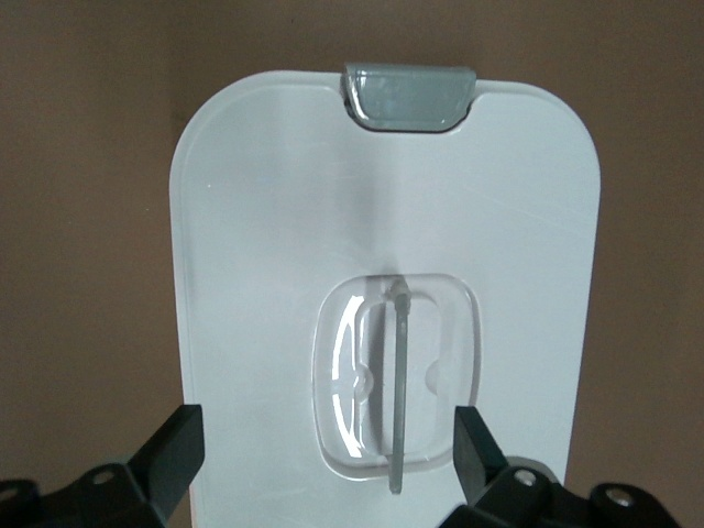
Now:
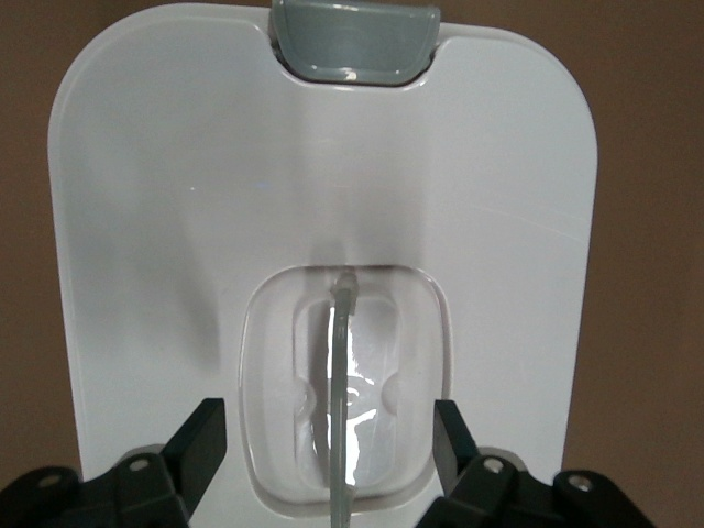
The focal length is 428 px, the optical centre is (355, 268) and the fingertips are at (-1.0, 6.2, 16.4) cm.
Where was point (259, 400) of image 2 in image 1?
[327, 384]
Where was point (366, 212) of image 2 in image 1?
[415, 232]
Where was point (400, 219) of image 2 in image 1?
[442, 236]
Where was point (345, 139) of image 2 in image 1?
[401, 174]
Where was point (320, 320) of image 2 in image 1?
[378, 318]
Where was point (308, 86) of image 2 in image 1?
[373, 134]
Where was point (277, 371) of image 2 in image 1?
[342, 359]
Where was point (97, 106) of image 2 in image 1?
[210, 157]
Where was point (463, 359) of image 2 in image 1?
[491, 348]
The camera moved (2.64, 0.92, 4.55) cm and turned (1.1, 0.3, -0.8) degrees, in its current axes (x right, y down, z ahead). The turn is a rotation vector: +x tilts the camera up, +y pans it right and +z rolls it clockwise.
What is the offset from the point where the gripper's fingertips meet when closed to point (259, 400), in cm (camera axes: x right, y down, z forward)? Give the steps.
In image 1: (327, 384)
Lens distortion: small
With the camera's turn undone = (327, 384) rotated by (-1.1, -0.3, 0.8) degrees = (323, 392)
Shift in x = 323 - 259 = 64 px
Pixels from centre = 323 - 355 = -32 px
Depth = (focal length * move right - pixels from centre * move ahead) / shift = (428 * 2.64 - (-32) * 4.55) / 64 = (1129.92 - (-145.6)) / 64 = 1275.52 / 64 = 19.9 cm
Right of the camera = (x - centre x) * depth / focal length = (259 - 355) * 19.9 / 428 = -4.5 cm
Down from the camera = (y - centre y) * depth / focal length = (400 - 268) * 19.9 / 428 = 6.1 cm
From the fingertips = (right, down, depth) - fingertips = (-4.5, 6.1, 19.9) - (-1.0, 6.2, 16.4) = (-3.5, -0.1, 3.5) cm
If I closed now, would that point be between the fingertips? no
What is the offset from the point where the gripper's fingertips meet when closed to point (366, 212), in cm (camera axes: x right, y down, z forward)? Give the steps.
In image 1: (415, 232)
Lens distortion: small
With the camera's turn undone = (415, 232) rotated by (-1.1, -0.3, 0.8) degrees = (413, 241)
Shift in x = 413 - 366 = 47 px
Pixels from centre = 413 - 355 = 58 px
Depth = (focal length * move right - pixels from centre * move ahead) / shift = (428 * 2.64 - 58 * 4.55) / 47 = (1129.92 - 263.9) / 47 = 866.02 / 47 = 18.4 cm
Right of the camera = (x - centre x) * depth / focal length = (366 - 355) * 18.4 / 428 = 0.5 cm
Down from the camera = (y - centre y) * depth / focal length = (212 - 268) * 18.4 / 428 = -2.4 cm
From the fingertips = (right, down, depth) - fingertips = (0.5, -2.4, 18.4) - (-1.0, 6.2, 16.4) = (1.5, -8.6, 2.0) cm
If I closed now, would that point be between the fingertips? no
